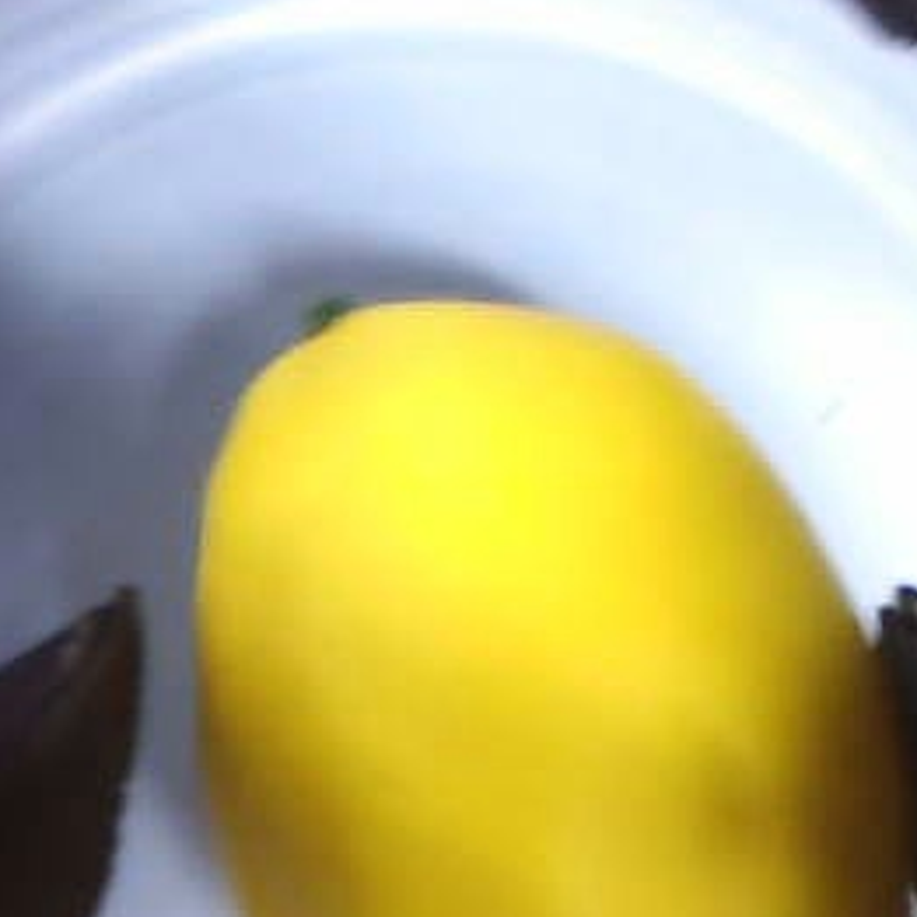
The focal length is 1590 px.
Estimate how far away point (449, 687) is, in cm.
10.2
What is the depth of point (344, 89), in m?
0.201
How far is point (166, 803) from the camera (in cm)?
9.5
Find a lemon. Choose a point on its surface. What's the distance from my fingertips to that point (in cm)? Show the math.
Where the fingertips would meet: at (529, 705), depth: about 12.3 cm
Lemon: at (544, 722), depth: about 9.9 cm
Forward = object depth - fingertip depth = 9.9 - 12.3 = -2.4 cm
Right of the fingertips: about 0.1 cm
Down from the fingertips: about -0.5 cm
Total distance = sqrt(forward^2 + right^2 + down^2) = sqrt((-2.4)^2 + 0.1^2 + (-0.5)^2) = 2.5 cm
